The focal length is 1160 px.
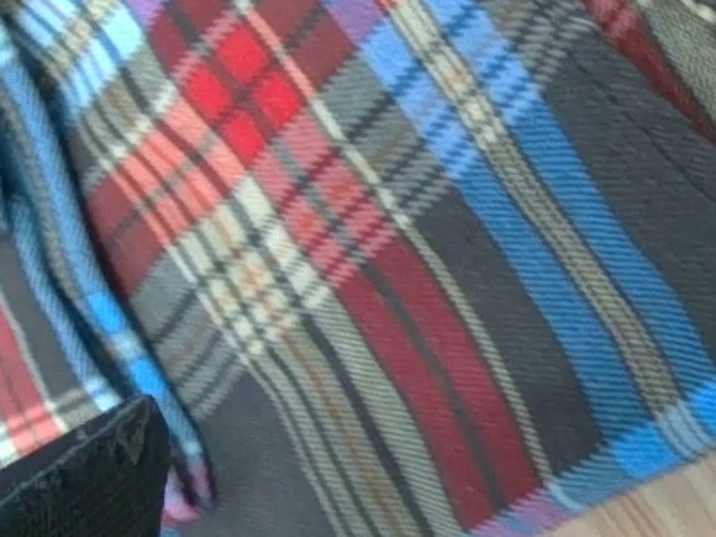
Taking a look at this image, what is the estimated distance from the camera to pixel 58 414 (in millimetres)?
211

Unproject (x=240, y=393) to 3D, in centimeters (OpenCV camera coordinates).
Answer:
(-1.9, 2.1, 20.0)

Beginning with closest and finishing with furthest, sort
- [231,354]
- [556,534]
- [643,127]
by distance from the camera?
[643,127] → [556,534] → [231,354]

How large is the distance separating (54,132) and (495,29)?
8.4 cm

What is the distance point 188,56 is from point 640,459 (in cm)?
9.3

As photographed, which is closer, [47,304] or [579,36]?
[579,36]

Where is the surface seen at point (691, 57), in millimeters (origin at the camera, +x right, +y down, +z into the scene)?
(42, -27, 142)

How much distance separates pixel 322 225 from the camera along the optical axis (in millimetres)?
183

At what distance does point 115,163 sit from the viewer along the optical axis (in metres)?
0.201

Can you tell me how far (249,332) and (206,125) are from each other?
34mm

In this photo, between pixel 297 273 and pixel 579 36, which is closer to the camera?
pixel 579 36

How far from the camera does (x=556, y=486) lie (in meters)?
0.163

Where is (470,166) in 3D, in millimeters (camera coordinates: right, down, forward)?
(16, -14, 164)

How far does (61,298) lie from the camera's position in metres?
0.209

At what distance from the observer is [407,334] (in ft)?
0.583

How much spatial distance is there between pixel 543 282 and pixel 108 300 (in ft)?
0.271

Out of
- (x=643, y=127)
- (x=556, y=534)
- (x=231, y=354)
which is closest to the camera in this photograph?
(x=643, y=127)

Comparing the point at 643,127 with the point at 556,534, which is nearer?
the point at 643,127

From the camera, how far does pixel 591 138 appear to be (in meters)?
0.150

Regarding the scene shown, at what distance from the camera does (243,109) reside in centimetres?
18.4

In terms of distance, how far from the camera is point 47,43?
0.204 metres

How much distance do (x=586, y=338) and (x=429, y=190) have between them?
3.2cm
